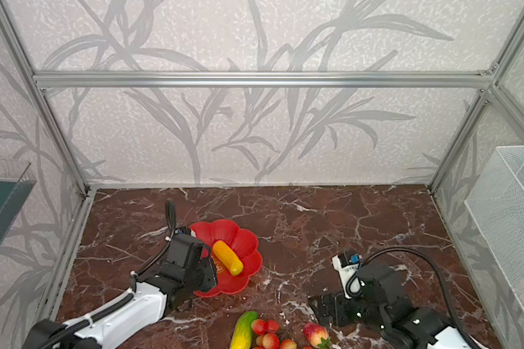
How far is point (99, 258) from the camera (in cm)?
106.2
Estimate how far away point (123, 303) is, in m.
0.553
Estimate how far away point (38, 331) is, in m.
0.461
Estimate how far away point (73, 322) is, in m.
0.494
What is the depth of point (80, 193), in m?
1.256
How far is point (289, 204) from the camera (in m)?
1.193
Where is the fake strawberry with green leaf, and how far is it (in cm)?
(317, 335), 86.6 cm
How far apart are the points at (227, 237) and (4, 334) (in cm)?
60.1
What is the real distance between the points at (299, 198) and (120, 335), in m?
0.803
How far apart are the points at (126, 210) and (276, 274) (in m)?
0.519
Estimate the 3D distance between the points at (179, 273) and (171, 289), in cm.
6.3
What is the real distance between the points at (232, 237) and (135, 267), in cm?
28.7
